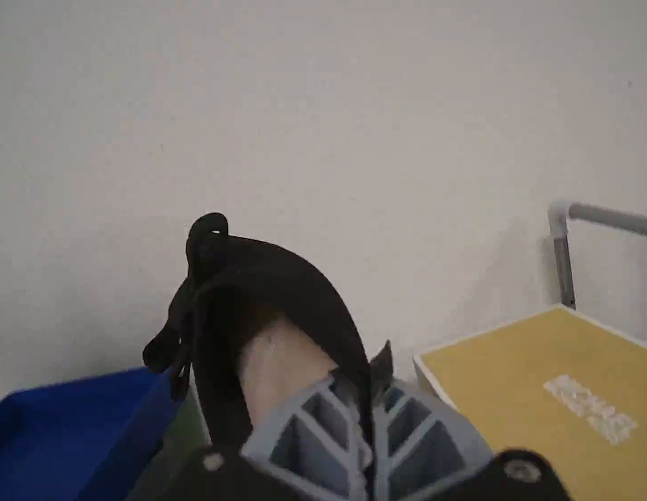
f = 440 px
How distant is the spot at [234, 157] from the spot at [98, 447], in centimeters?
25.0
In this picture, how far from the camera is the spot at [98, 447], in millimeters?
316
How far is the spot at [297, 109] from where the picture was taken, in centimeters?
36.4
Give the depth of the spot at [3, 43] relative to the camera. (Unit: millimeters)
328
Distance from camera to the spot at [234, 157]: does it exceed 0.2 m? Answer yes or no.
Yes.
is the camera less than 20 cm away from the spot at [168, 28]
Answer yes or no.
No.
